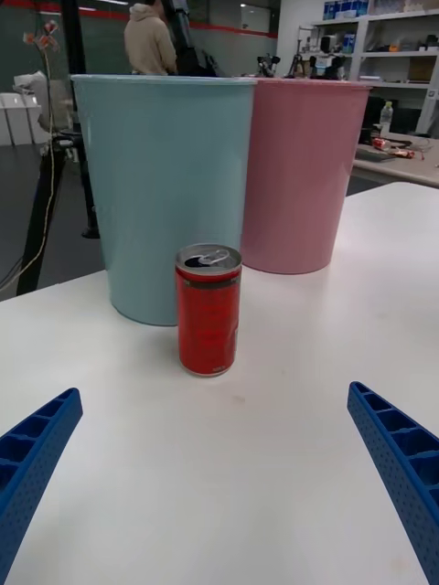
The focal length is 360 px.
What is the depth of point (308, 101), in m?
0.362
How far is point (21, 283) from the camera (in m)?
0.783
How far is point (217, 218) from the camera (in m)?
0.325
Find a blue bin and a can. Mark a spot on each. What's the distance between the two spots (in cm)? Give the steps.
Blue bin: pixel (163, 192), depth ≈ 29.5 cm
Can: pixel (208, 309), depth ≈ 27.3 cm
Offset in the image plane ≈ 10.3 cm
Depth offset = 29.5 − 27.3 = 2.2 cm
Straight-line distance = √(offset in the image plane² + depth offset²) = √(10.3² + 2.2²) = 10.5 cm
